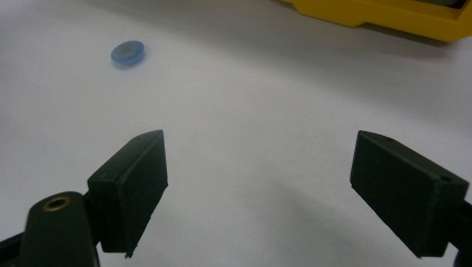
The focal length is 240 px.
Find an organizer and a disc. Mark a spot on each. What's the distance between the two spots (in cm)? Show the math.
Organizer: pixel (390, 13), depth ≈ 18.3 cm
Disc: pixel (128, 53), depth ≈ 20.9 cm
Gap across the image ≈ 21.2 cm
Depth gap = 20.9 − 18.3 = 2.6 cm
Distance = √(gap across the image² + depth gap²) = √(21.2² + 2.6²) = 21.4 cm
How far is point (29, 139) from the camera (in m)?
0.176
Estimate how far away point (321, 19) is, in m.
0.217
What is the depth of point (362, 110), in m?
0.164
